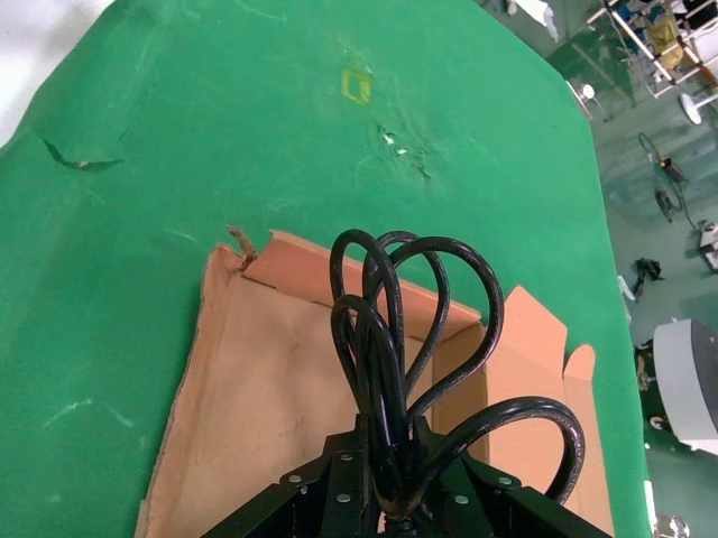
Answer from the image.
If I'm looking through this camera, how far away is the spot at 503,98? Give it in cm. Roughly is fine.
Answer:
59
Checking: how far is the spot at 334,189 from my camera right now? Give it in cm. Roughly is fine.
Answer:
37
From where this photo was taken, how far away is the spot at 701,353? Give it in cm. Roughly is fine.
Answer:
187
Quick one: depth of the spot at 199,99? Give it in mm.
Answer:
325
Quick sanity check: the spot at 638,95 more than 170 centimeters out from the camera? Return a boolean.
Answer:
True
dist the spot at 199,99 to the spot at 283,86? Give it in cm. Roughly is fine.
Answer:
8
